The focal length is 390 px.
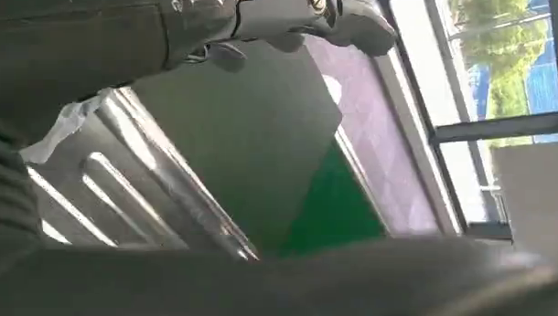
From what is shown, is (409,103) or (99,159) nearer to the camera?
(99,159)

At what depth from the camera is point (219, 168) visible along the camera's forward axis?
48.4cm

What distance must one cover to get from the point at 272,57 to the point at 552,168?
260.6 cm

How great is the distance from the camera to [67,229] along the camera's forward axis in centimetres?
28.8

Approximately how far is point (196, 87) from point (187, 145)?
74mm

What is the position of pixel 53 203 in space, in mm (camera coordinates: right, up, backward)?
(-159, -32, -281)

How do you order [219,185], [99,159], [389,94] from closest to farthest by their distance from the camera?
[99,159] → [219,185] → [389,94]

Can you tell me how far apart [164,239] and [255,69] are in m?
0.305

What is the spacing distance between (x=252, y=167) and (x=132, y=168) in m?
0.230

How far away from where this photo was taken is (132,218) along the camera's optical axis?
32.6cm

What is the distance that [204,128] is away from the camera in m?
0.470

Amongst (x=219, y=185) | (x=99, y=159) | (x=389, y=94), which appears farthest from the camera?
(x=389, y=94)

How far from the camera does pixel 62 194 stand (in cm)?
28.6

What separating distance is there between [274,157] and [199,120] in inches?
5.97

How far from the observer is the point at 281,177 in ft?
1.937

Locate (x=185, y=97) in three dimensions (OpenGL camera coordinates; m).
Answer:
(-0.107, 0.070, -0.450)

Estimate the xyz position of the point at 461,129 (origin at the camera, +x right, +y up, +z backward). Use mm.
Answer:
(1271, 202, -2678)

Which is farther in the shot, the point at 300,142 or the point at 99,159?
the point at 300,142

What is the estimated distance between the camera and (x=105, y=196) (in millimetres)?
310

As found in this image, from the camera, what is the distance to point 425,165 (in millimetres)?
2879

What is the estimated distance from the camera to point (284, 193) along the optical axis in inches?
23.31

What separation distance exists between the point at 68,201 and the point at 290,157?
1.213 ft

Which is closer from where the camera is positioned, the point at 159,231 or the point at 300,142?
the point at 159,231
